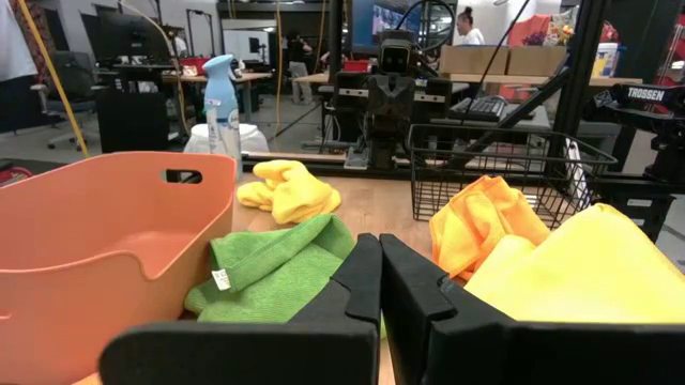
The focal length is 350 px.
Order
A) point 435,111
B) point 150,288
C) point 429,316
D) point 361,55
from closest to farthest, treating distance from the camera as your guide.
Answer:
point 429,316 → point 150,288 → point 435,111 → point 361,55

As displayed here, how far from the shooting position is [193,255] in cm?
33.4

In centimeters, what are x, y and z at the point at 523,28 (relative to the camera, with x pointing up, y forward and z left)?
(160.6, 328.1, -170.5)

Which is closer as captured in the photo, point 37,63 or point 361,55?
point 361,55

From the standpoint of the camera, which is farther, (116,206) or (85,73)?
(85,73)

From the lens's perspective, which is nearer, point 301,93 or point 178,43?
point 178,43

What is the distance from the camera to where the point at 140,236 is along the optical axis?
0.481m

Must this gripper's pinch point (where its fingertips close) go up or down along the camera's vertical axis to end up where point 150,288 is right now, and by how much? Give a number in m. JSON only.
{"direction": "down", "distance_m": 0.053}

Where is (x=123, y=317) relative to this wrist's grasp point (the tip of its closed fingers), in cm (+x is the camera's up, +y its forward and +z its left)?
(-7.1, 14.5, 17.5)

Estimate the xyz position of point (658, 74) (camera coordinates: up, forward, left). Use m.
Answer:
(0.968, 2.721, -2.483)

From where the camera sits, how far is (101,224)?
1.433 ft

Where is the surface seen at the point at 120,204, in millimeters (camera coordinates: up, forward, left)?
(-11, 460, 301)

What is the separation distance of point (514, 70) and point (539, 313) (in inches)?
112.60

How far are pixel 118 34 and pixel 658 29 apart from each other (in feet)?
18.152

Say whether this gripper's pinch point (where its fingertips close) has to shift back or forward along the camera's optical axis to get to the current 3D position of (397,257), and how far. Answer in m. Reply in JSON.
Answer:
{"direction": "back", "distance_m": 0.022}

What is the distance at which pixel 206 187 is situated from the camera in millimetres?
469

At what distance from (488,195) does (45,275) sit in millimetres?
427

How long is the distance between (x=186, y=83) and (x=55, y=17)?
199.5cm

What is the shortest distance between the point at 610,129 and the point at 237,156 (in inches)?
133.74

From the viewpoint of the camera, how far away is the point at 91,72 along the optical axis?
4.806 metres

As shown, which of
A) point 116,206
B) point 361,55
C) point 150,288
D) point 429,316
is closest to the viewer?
point 429,316

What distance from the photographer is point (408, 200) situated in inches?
25.73

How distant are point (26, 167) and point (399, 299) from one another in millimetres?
5140

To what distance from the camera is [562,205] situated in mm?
662

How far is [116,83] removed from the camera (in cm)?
448.3

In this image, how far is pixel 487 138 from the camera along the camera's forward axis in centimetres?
73.6

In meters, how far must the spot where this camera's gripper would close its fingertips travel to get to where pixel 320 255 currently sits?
0.266
